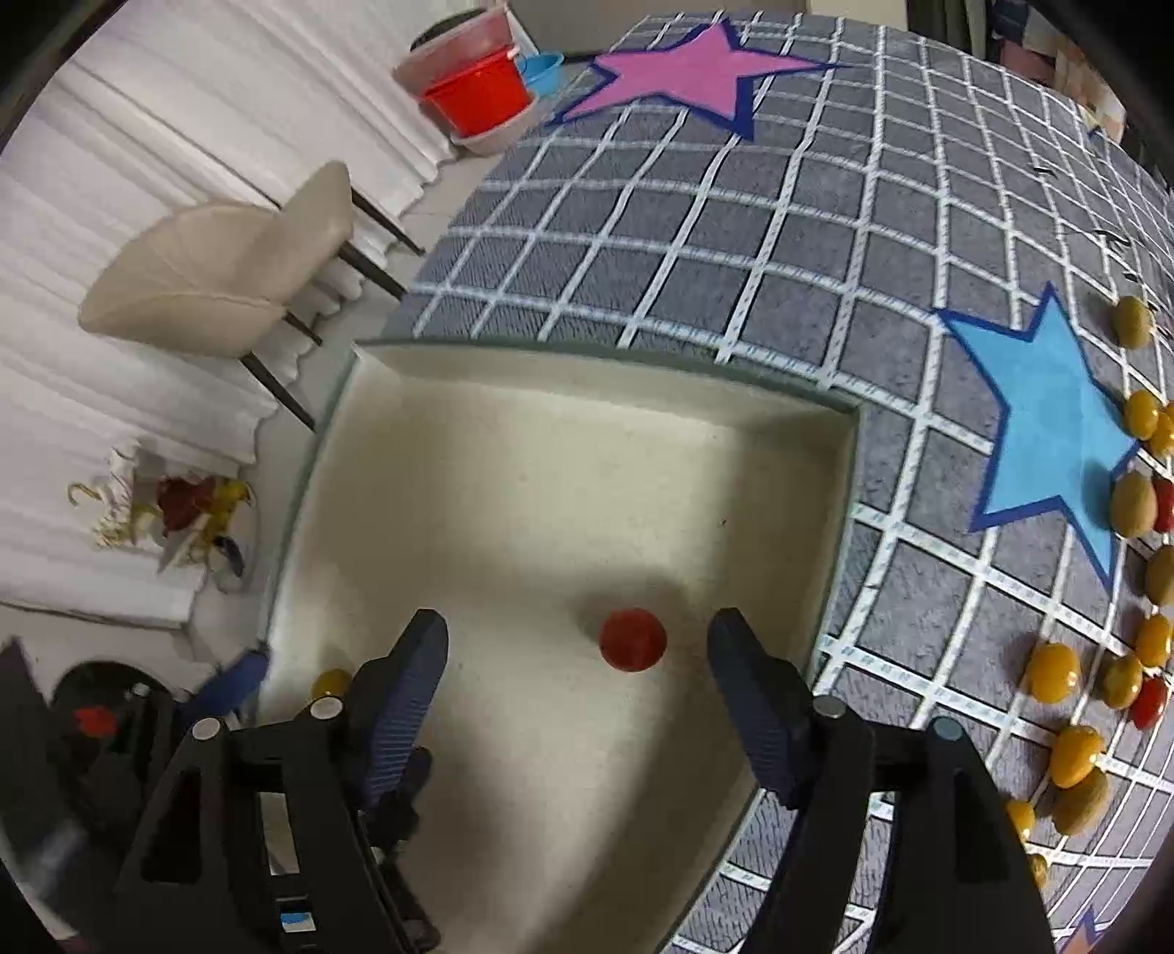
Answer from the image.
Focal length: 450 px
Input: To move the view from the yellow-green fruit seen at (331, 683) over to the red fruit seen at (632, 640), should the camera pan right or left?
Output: Right.
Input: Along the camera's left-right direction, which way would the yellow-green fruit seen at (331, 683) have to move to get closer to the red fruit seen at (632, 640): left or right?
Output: Right.
